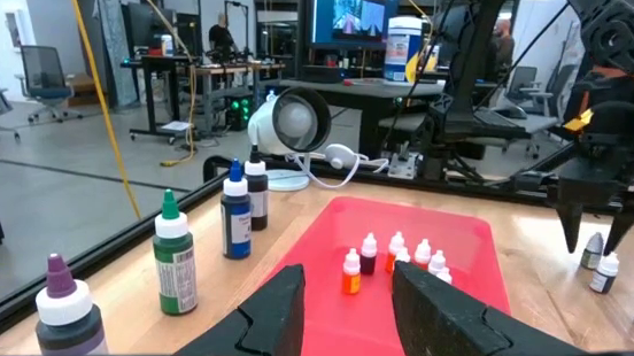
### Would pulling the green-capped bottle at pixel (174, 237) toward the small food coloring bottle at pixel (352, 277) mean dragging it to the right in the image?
yes

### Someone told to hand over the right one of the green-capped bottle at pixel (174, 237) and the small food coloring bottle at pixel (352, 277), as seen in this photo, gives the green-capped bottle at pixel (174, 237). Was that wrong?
yes

